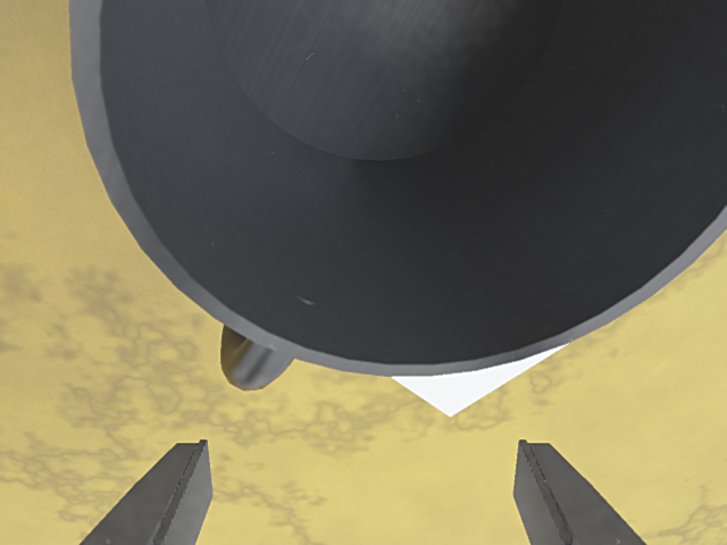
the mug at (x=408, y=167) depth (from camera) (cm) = 15.2
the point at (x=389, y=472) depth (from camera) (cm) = 25.9
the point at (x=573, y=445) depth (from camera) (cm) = 25.7
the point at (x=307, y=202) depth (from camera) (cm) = 12.8
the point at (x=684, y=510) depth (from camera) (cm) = 30.4
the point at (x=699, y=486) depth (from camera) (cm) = 28.9
